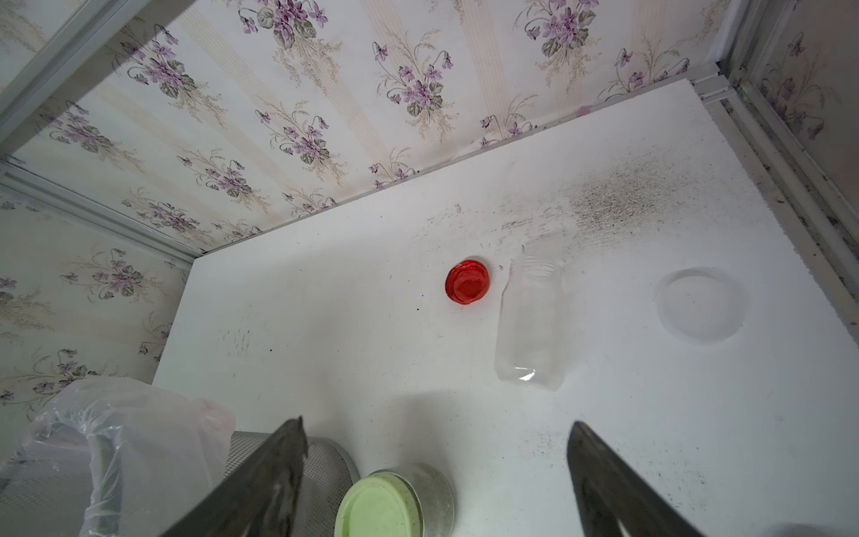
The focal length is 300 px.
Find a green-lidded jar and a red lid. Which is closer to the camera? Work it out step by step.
Green-lidded jar: at (398, 502), depth ≈ 26.7 cm
Red lid: at (466, 286), depth ≈ 44.0 cm
Comparison: 26.7 < 44.0
Closer: green-lidded jar
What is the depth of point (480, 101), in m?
0.505
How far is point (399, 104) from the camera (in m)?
0.509
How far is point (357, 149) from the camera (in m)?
0.578
